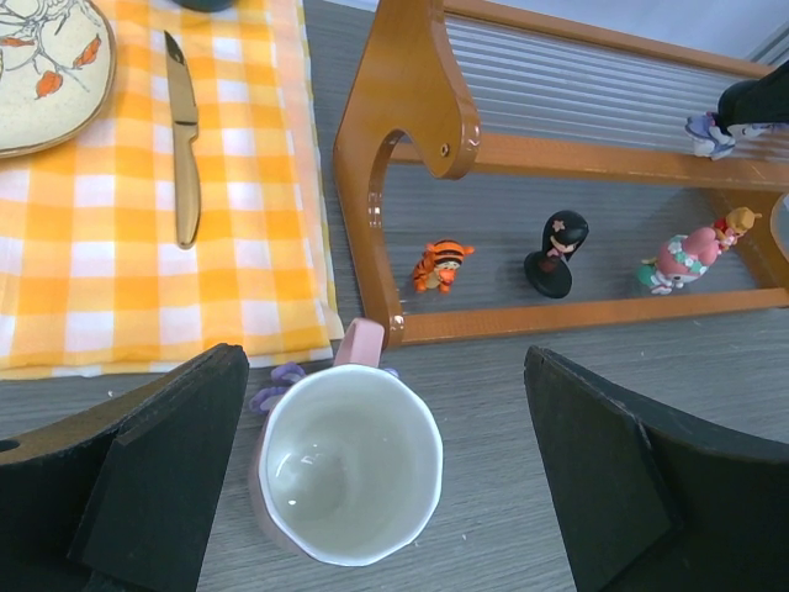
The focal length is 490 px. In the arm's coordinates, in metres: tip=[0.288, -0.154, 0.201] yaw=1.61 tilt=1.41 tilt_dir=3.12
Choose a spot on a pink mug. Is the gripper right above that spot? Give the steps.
Pink mug: at (347, 469)
Going straight down, the gripper lands at: (290, 463)
Error right in the image ≈ 0.035 m
Error up in the image ≈ -0.001 m
Image right, in the arm's axes = (cos(yaw), sin(yaw)) = (cos(1.61), sin(1.61)) = (-0.039, 0.999)
Image up, in the arm's axes = (-sin(yaw), cos(yaw)) = (-0.999, -0.039)
Move = error right * image right + error up * image up = 0.035 * (-0.039, 0.999) + (-0.001) * (-0.999, -0.039) = (0.000, 0.035) m
Goal = tip + move = (0.288, -0.154) + (0.000, 0.035) = (0.288, -0.119) m
Distance to move = sqrt(0.000^2 + 0.035^2) = 0.035 m
Lined up (within 0.02 m)? 0.035 >= 0.02, so no
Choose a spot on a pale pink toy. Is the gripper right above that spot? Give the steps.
Pale pink toy: at (683, 259)
Going straight down, the gripper lands at: (290, 463)
Error right in the image ≈ 0.305 m
Error up in the image ≈ 0.172 m
Image right, in the arm's axes = (cos(yaw), sin(yaw)) = (cos(1.61), sin(1.61)) = (-0.039, 0.999)
Image up, in the arm's axes = (-sin(yaw), cos(yaw)) = (-0.999, -0.039)
Move = error right * image right + error up * image up = 0.305 * (-0.039, 0.999) + 0.172 * (-0.999, -0.039) = (-0.184, 0.298) m
Goal = tip + move = (0.288, -0.154) + (-0.184, 0.298) = (0.104, 0.144) m
Distance to move = sqrt((-0.184)^2 + 0.298^2) = 0.350 m
Lined up (within 0.02 m)? 0.350 >= 0.02, so no
